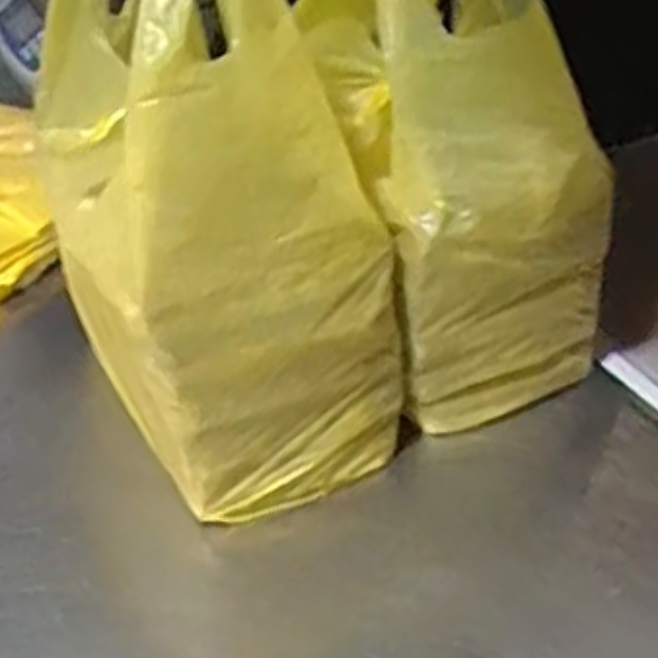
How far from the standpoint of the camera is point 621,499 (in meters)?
0.677

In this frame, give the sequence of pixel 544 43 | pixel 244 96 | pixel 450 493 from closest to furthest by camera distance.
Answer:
pixel 244 96 → pixel 544 43 → pixel 450 493

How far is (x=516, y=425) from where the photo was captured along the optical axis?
72.4 centimetres

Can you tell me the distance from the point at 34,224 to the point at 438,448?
0.388 metres

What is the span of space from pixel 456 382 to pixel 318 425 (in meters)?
0.102

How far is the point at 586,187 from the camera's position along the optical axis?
2.115ft

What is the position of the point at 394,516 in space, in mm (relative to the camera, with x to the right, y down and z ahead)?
(40, 115, 667)

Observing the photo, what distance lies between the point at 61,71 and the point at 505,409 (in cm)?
35.5

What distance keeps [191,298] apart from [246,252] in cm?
3.9

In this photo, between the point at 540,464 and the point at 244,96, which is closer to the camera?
the point at 244,96

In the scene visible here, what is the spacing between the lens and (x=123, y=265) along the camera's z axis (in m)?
0.598

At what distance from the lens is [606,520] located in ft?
2.182

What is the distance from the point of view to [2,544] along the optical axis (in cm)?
67.6

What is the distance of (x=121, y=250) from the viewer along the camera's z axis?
1.954 feet

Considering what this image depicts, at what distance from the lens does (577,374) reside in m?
0.743

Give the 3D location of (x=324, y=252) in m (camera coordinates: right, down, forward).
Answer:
(-0.003, -0.042, 0.595)

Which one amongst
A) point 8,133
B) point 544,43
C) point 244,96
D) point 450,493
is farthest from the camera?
point 8,133

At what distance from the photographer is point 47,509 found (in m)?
0.693

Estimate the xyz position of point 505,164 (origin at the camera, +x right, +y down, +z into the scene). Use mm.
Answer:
(96, -90, 606)

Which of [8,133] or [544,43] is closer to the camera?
[544,43]

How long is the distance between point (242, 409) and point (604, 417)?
0.836 feet

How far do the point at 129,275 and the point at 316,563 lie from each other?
0.664ft

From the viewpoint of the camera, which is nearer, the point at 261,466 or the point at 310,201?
the point at 310,201
